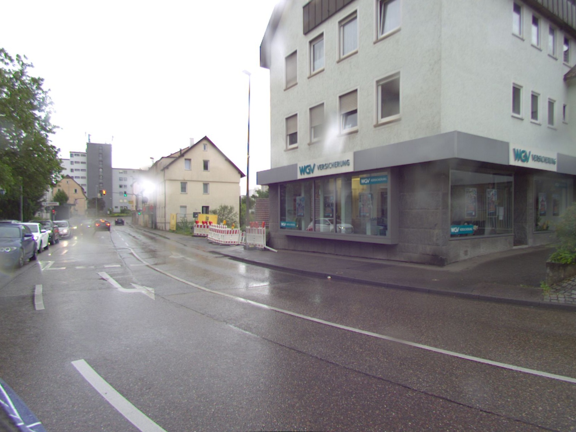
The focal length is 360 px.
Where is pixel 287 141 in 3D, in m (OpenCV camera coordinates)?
(-0.02, -3.43, 16.93)

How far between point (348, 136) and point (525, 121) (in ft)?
20.8

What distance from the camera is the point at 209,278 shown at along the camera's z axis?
151 ft

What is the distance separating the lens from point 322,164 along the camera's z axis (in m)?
13.5

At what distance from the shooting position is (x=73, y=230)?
3796cm

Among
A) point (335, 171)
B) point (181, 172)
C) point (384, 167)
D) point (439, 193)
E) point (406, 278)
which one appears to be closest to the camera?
point (406, 278)

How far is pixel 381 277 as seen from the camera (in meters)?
9.26

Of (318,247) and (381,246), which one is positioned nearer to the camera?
(381,246)

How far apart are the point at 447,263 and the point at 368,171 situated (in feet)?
12.3

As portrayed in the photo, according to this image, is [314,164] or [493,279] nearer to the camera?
[493,279]

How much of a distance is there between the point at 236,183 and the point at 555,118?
37.7m

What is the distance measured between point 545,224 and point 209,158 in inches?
1493

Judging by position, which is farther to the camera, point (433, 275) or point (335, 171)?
point (335, 171)

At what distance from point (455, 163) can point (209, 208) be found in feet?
127

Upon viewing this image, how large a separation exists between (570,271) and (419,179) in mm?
4512

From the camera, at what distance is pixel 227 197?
155ft

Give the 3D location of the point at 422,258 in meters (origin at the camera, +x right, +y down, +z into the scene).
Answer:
(3.96, 1.23, 10.58)

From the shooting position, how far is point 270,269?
472 inches

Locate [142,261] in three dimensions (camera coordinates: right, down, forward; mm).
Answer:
(-5841, 1760, 14456)

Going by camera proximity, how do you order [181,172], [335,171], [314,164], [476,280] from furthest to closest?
1. [181,172]
2. [314,164]
3. [335,171]
4. [476,280]

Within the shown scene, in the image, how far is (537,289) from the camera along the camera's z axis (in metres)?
7.47

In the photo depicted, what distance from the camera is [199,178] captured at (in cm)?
4557

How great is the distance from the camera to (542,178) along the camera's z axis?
46.8 feet
